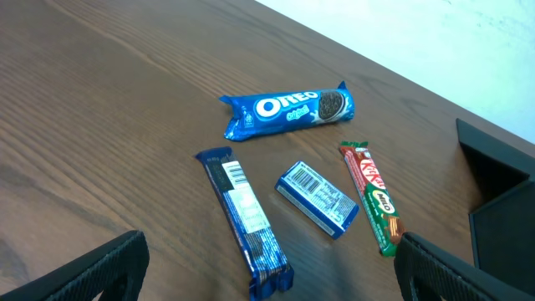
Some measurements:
fingers to the blue Oreo packet at [272, 113] forward along the gripper's axis: 21.5 cm.
lateral move to align with the blue Oreo packet at [272, 113]: 0.2 cm to the right.
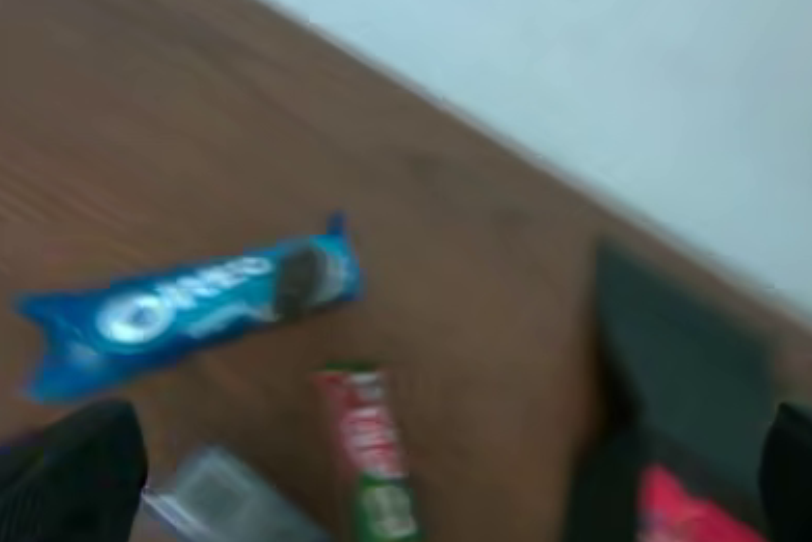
fingers to the blue Oreo packet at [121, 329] forward along the gripper's axis: 19.1 cm.
lateral move to align with the blue Oreo packet: 15.7 cm to the left.
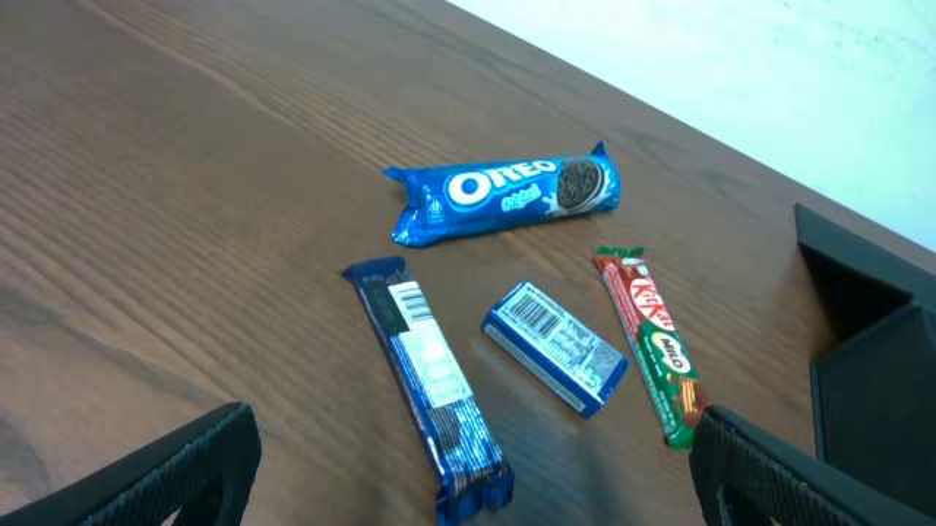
fingers to the blue Oreo packet at [483, 197] forward along the gripper's axis: 21.7 cm.
lateral move to align with the blue Oreo packet at [483, 197]: 0.7 cm to the right.
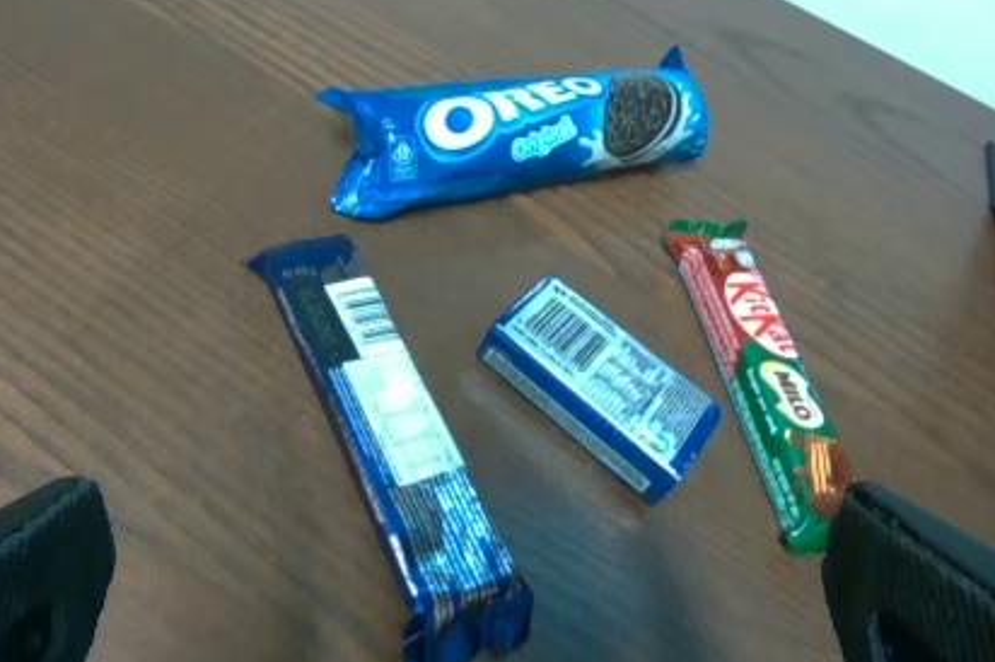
fingers to the blue Oreo packet at [474, 138] forward along the gripper's axis: 21.6 cm.
lateral move to align with the blue Oreo packet at [474, 138]: 0.4 cm to the right.
